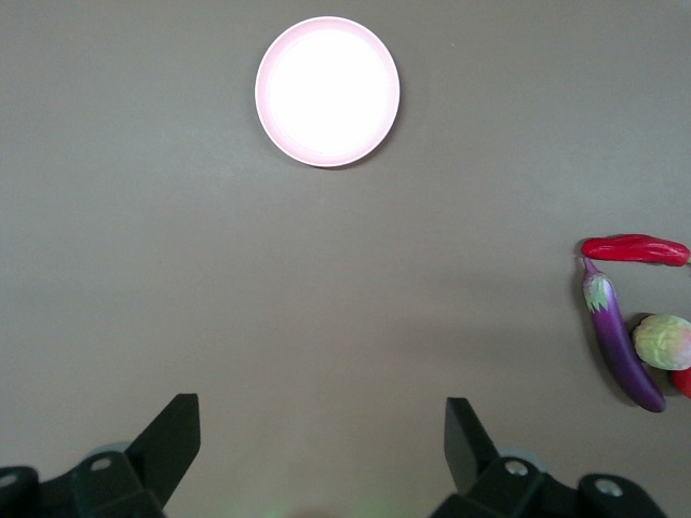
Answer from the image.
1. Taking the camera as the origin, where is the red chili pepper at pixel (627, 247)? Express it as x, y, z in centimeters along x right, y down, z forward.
(39.0, -2.2, 58.0)
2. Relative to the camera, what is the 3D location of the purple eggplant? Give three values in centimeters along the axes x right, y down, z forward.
(39.5, 14.1, 59.9)
